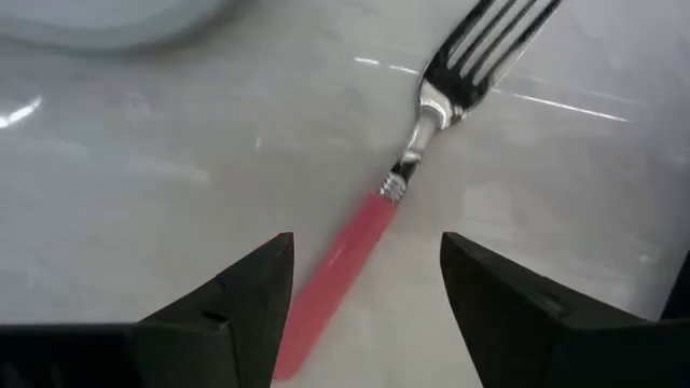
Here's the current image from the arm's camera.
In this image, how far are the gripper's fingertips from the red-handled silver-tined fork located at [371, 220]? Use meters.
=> ~0.037 m.
